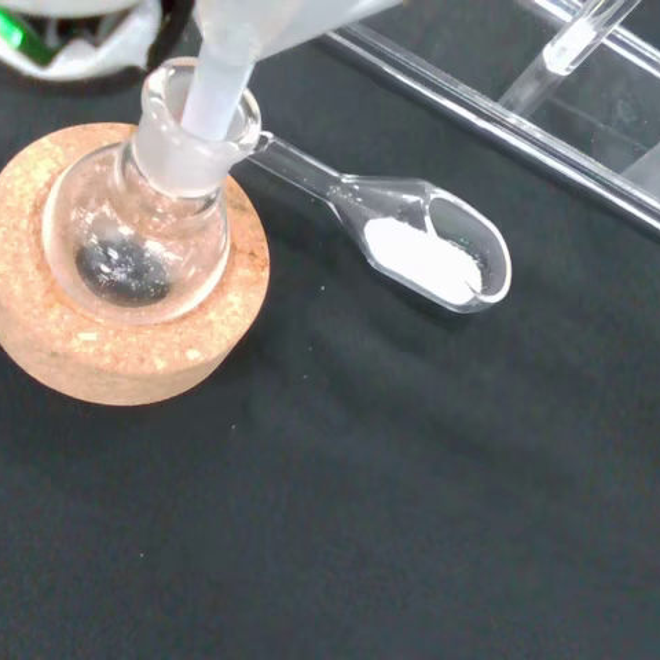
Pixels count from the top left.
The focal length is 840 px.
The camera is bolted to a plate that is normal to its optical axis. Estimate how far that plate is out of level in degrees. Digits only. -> 34
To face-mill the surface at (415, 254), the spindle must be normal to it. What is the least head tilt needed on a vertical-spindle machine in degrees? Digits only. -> 25
